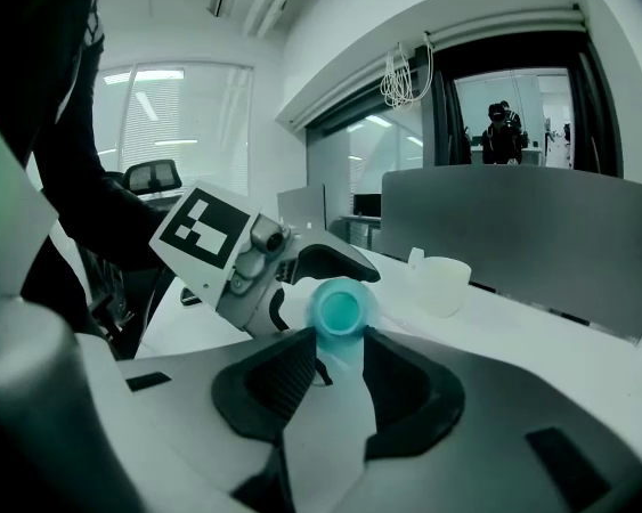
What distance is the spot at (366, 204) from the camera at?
Roughly 171 centimeters.
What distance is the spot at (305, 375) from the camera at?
Roughly 9 centimeters.
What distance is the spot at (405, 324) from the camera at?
Roughly 23 centimeters.
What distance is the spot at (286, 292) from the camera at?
Roughly 36 centimeters.
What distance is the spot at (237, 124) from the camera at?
Roughly 131 centimeters.
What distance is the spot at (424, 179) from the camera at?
Roughly 33 centimeters.
